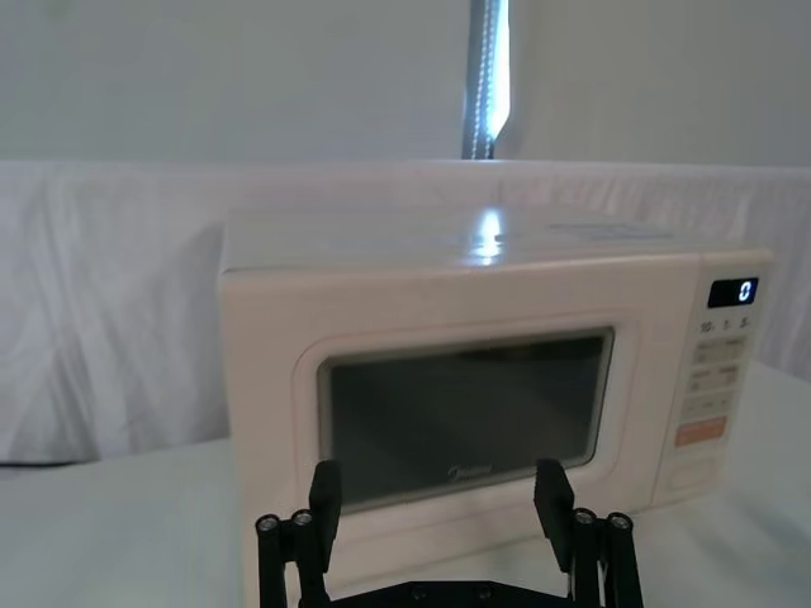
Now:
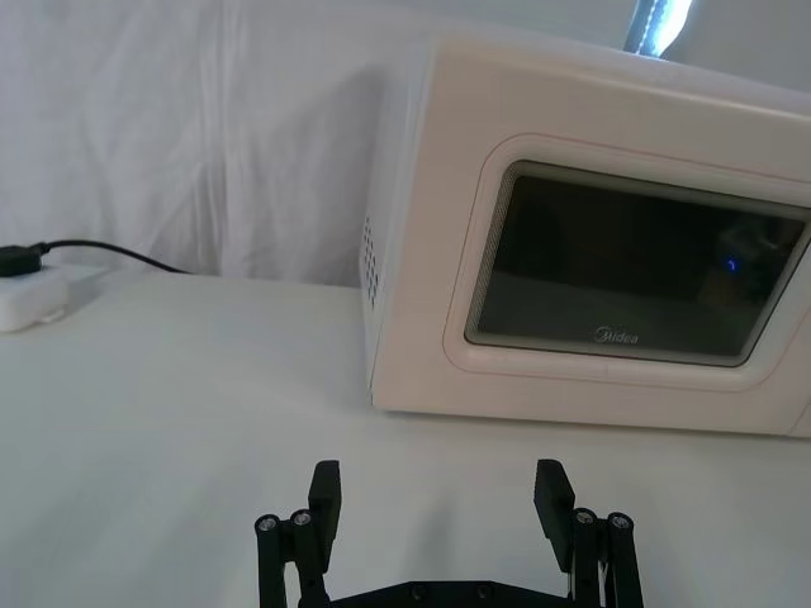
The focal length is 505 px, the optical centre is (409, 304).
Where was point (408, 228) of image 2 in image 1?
[236, 441]
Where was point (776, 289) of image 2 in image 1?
[598, 392]
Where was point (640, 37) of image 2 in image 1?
[474, 128]
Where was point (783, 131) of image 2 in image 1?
[556, 276]
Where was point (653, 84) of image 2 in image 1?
[431, 267]
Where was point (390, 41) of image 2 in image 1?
[227, 197]
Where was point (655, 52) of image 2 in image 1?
[491, 137]
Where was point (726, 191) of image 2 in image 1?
[526, 332]
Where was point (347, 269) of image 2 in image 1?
hidden
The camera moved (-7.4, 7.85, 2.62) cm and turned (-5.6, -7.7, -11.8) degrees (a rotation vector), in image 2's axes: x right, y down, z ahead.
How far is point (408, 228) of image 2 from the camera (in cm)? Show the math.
Same point in image 1: (236, 441)
Lens distortion: small
With the camera's turn undone = (236, 441) rotated by (5.6, 7.7, 11.8) degrees = (293, 356)
Parallax in y = 356 − 228 = 128 px
Pixels from centre = 356 − 304 = 52 px
Depth = (focal length × move down − pixels from centre × move ahead) ÷ parallax = (505 × 7.85 − 52 × 2.62) ÷ 128 = (3964.25 − 136.24) ÷ 128 = 3828.01 ÷ 128 = 29.9 cm
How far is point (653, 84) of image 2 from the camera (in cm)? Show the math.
Same point in image 1: (431, 267)
Lens distortion: small
With the camera's turn undone = (431, 267) rotated by (5.6, 7.7, 11.8) degrees = (513, 229)
Parallax in y = 229 − 84 = 145 px
Pixels from centre = 229 − 304 = -75 px
Depth = (focal length × move down − pixels from centre × move ahead) ÷ parallax = (505 × 7.85 − (-75) × 2.62) ÷ 145 = (3964.25 − (-196.5)) ÷ 145 = 4160.75 ÷ 145 = 28.7 cm
